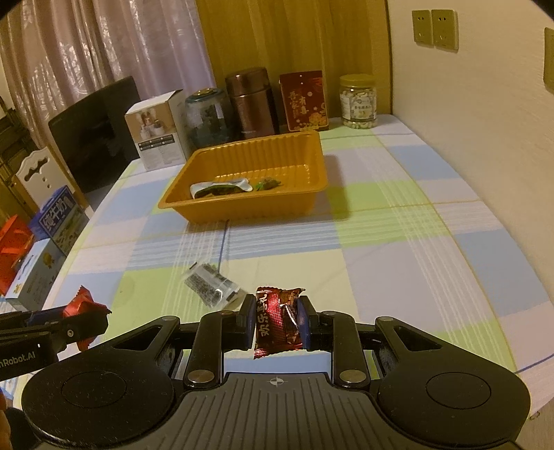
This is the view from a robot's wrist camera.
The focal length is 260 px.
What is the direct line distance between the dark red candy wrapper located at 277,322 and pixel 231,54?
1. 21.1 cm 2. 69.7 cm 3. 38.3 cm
2. 69.7 cm
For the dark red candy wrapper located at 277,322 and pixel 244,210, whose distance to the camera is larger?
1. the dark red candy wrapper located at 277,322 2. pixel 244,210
2. pixel 244,210
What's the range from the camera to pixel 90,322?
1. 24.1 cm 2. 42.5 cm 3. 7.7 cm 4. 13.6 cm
4. 13.6 cm
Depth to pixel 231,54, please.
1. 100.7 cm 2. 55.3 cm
2. 55.3 cm
